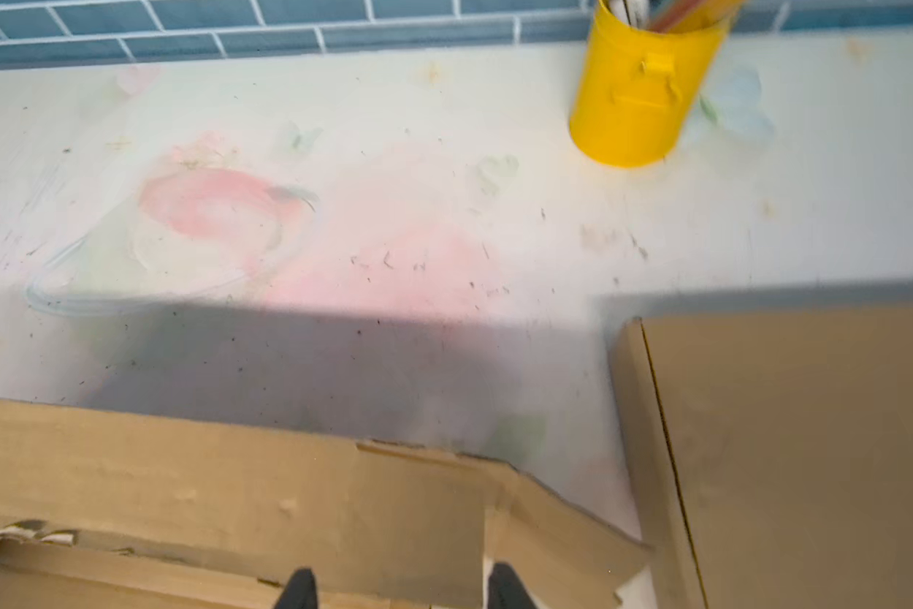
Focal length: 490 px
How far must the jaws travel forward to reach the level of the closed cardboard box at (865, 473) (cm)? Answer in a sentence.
Along the gripper's pointing direction, the closed cardboard box at (865, 473) lies ahead of the fingertips by 12.6 centimeters.
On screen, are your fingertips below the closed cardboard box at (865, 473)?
Yes.
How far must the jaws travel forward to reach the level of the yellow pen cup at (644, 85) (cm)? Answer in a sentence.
Along the gripper's pointing direction, the yellow pen cup at (644, 85) lies ahead of the fingertips by 31.6 centimeters.
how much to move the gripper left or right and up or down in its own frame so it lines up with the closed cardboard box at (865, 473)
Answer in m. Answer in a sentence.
It's 0.243 meters to the right and 0.096 meters down in the gripper's frame.
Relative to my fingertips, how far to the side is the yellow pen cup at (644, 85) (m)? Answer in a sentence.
Lining my fingers up with the yellow pen cup at (644, 85) takes a sideways move of 0.181 meters to the right.
